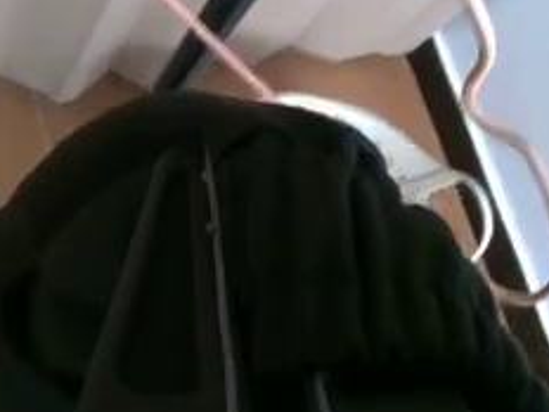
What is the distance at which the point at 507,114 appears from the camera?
1.546 metres

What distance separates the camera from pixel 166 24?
4.109 ft

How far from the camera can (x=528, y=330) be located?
1.585 meters

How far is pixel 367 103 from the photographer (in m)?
1.665

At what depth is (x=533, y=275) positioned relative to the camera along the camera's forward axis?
5.127ft

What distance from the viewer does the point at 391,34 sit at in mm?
1599
